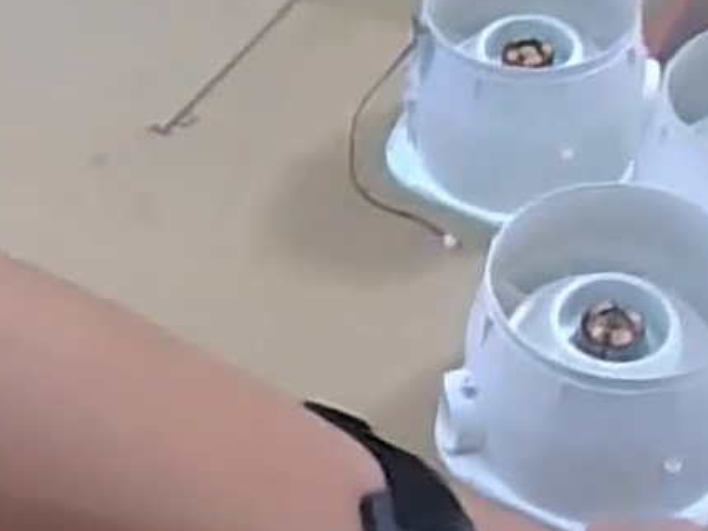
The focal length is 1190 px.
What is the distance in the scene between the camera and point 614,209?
0.538 meters

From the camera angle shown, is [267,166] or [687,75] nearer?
[687,75]

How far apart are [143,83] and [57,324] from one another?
0.590 metres

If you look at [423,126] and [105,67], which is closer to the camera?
[423,126]

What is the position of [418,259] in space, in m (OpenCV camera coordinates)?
(0.034, -0.003, 0.628)

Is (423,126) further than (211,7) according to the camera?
No

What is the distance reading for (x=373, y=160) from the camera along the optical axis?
2.287 feet

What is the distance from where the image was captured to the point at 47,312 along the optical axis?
0.182m

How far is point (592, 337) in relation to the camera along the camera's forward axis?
514 mm

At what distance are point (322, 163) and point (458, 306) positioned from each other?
13.1cm

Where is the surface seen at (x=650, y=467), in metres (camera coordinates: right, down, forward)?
(0.123, 0.083, 0.487)

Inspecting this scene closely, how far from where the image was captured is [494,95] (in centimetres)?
61.6

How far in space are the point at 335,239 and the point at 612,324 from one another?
18.6 cm

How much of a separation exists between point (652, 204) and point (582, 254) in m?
0.040

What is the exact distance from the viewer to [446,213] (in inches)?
25.52

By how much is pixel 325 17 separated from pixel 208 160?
13.8 cm

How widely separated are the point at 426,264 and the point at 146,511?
1.444 feet

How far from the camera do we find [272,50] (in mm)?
763

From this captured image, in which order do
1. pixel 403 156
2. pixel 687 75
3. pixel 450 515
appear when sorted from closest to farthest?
pixel 450 515, pixel 687 75, pixel 403 156

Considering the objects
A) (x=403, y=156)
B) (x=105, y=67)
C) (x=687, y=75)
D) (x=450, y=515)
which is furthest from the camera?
(x=105, y=67)

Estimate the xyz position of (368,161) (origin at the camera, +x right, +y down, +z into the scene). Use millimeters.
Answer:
(9, -60, 696)

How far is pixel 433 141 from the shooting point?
65.9 cm

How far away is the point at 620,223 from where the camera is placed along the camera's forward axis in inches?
21.31
